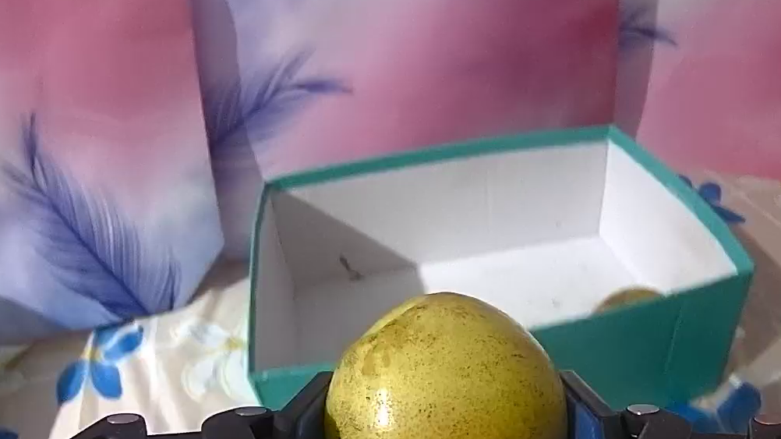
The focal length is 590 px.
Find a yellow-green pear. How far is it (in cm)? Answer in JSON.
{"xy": [447, 417], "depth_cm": 10.5}
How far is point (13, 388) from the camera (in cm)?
39.2
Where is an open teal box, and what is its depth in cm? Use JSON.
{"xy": [669, 343], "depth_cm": 31.4}
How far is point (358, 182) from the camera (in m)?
0.445
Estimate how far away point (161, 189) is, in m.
0.436
